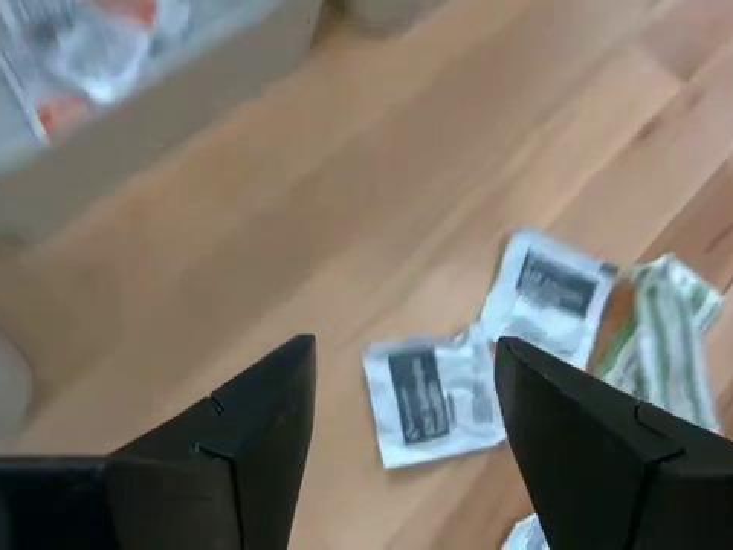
Question: Pick the nearer of the spot at (106,381) and the spot at (449,61).
Answer: the spot at (106,381)

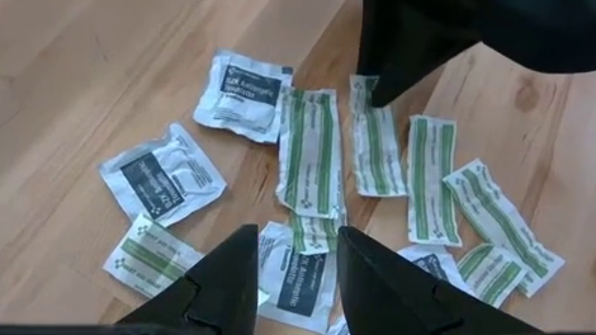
Question: Pick the nearer of the spot at (118,235) and the spot at (421,227).
Answer: the spot at (118,235)

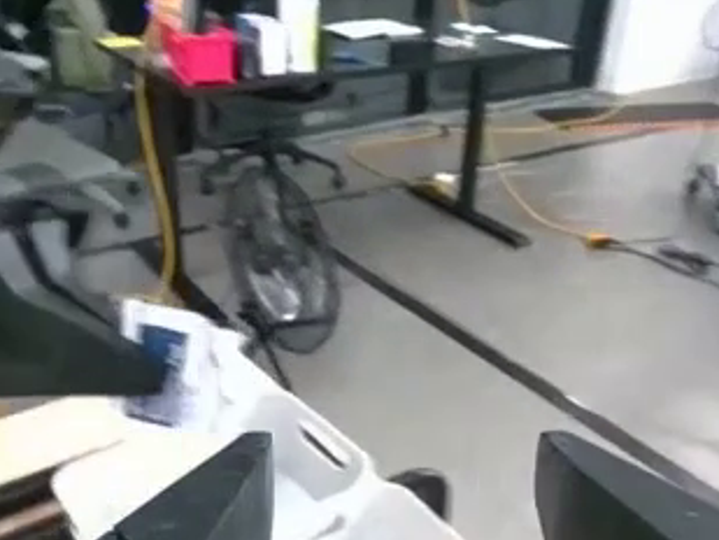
Question: Pick the nearer of the spot at (101,445) and the spot at (422,217).
Answer: the spot at (101,445)

